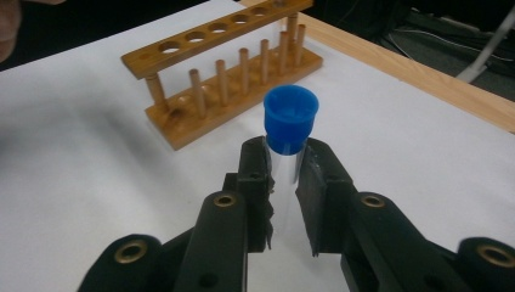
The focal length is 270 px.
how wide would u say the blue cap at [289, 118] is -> 0.5 inches
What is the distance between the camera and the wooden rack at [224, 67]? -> 10.5 inches
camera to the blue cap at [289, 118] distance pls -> 2.6 inches
